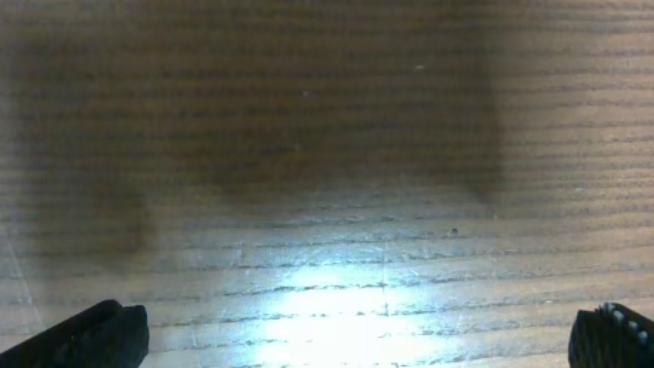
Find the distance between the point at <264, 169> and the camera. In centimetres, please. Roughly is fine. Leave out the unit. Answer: 12
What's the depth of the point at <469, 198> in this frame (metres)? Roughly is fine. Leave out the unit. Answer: 0.12
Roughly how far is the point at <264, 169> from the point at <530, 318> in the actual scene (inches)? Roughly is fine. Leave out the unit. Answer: 3
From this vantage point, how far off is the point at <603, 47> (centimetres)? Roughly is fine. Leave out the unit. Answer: 12
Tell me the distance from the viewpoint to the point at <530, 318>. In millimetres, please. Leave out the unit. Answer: 134
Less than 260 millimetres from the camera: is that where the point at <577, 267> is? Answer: yep
